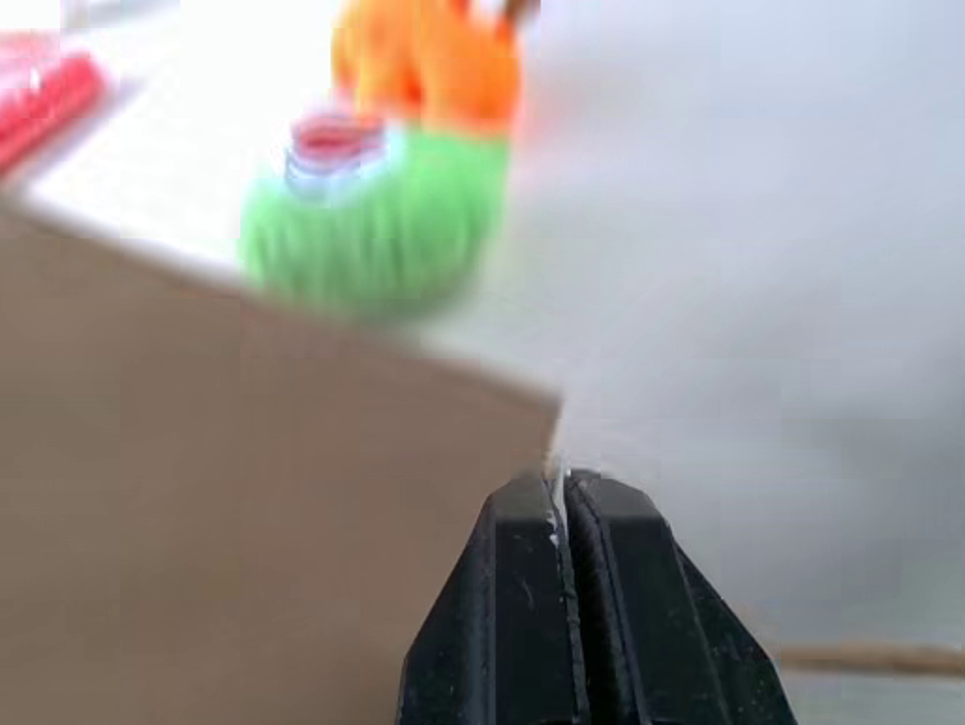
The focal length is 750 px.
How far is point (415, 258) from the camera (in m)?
0.245
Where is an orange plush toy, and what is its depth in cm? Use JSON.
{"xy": [415, 59], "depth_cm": 29.6}
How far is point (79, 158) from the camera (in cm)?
35.9
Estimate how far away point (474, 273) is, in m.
0.268
